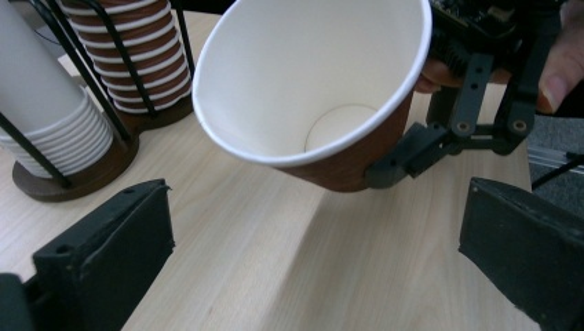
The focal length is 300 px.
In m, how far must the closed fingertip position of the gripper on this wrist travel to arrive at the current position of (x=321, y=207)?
0.129

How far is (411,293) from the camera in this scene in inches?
7.53

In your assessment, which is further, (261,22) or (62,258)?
(261,22)

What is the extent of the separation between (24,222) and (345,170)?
0.270m

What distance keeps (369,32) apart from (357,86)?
0.032m

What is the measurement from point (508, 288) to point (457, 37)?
5.29 inches

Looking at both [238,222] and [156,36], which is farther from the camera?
[156,36]

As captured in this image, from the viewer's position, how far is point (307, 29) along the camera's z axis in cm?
15.1

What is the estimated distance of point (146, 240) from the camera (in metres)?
0.073

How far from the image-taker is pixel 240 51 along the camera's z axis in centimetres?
14.6

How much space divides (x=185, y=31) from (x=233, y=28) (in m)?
0.195

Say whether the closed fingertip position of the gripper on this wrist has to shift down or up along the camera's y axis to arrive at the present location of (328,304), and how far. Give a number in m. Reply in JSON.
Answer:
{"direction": "down", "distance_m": 0.080}

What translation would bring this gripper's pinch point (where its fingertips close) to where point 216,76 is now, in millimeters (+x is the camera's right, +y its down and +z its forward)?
(-45, -49, 26)

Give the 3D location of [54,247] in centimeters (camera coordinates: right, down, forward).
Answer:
(-4.4, 1.5, 5.5)

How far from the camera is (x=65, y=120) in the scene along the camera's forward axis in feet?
0.763

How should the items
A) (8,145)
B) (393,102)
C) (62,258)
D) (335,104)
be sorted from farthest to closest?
(8,145) → (335,104) → (393,102) → (62,258)

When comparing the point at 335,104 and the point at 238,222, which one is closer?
the point at 335,104

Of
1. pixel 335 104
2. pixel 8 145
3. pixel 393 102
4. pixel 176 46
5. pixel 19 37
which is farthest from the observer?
pixel 176 46

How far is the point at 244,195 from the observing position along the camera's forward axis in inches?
9.88

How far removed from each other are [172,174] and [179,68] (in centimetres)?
11.4

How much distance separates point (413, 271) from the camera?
0.201 m

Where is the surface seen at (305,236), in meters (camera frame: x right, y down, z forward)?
(0.010, 0.052, 0.222)

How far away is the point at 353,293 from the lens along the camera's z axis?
193mm

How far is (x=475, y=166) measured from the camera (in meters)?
0.259

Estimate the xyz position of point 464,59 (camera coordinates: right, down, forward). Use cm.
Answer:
(8.8, -5.4, 15.2)

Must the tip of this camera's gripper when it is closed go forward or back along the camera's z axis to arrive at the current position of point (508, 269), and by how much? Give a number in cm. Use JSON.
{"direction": "back", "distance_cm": 4.2}

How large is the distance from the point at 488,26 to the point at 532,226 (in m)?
0.126
